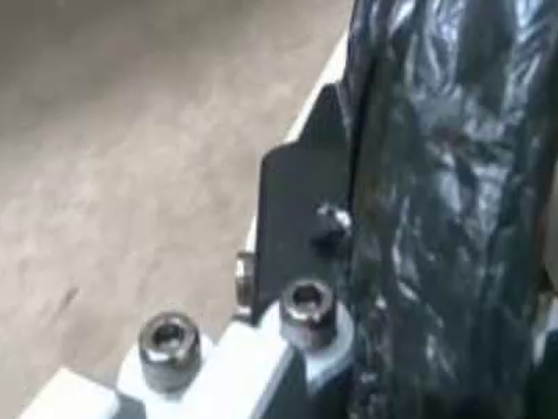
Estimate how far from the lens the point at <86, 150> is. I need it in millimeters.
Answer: 478mm.
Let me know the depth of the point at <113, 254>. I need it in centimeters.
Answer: 43.2cm.
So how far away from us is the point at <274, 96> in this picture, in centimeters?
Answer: 46.1cm.
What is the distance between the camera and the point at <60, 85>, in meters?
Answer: 0.521m.
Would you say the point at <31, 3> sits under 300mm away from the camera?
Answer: No.
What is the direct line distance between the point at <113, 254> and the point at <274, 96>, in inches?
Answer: 5.2in.
